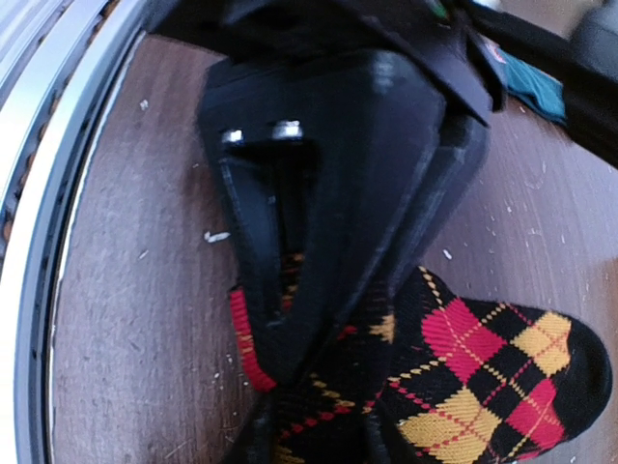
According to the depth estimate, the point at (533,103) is 9.5 inches from the camera.
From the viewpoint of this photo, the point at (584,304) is 7.2 inches away.
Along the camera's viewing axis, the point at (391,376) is 3.9 inches out.
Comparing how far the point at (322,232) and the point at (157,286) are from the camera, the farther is the point at (157,286).
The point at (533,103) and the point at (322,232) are 11.7 inches apart.
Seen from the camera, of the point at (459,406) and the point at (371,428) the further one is the point at (459,406).
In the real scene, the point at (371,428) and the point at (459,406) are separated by 2.2 inches, point to point.
